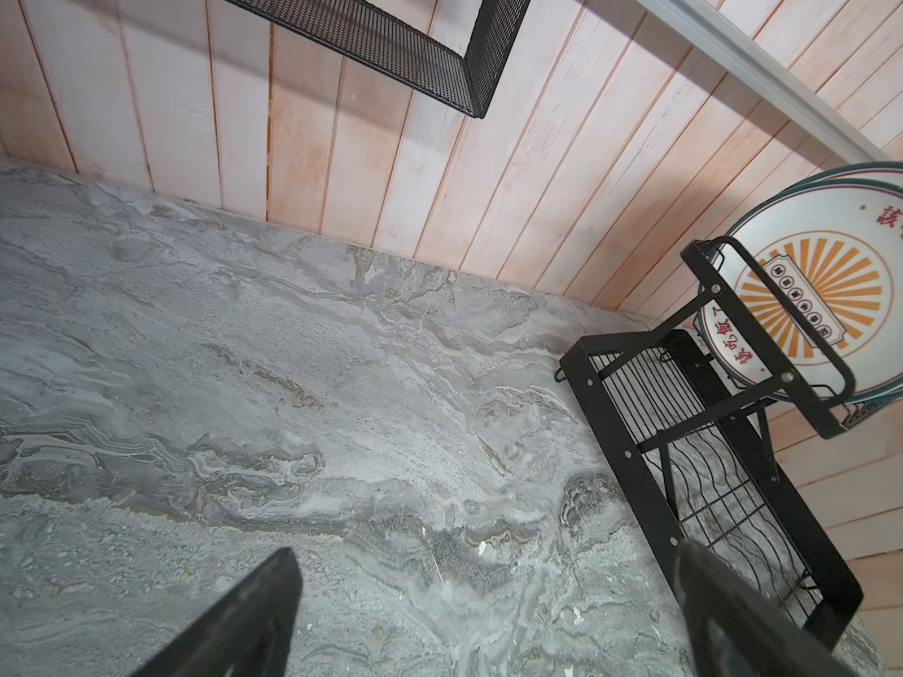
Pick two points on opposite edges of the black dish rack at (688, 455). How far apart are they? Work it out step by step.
Real size ≈ 44.9 cm
Edges: (635, 332), (862, 594)
Size in pixels = √((862 - 635)² + (594 - 332)²) = 347 px
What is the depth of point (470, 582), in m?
0.359
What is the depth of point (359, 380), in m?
0.419
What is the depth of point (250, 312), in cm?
40.7
